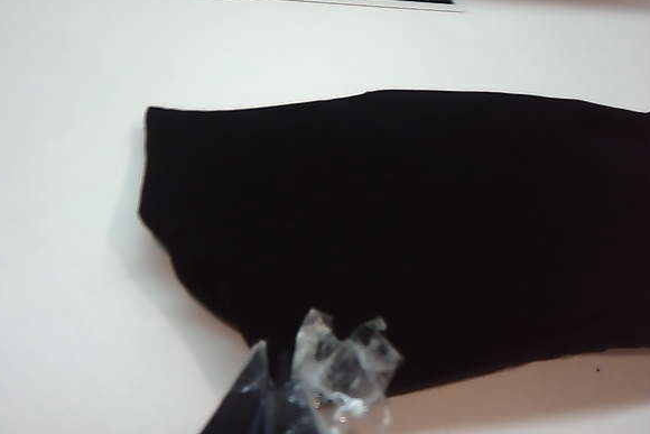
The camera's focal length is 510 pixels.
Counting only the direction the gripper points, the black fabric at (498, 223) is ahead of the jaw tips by twenty-two centimetres.
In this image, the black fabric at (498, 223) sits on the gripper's right.
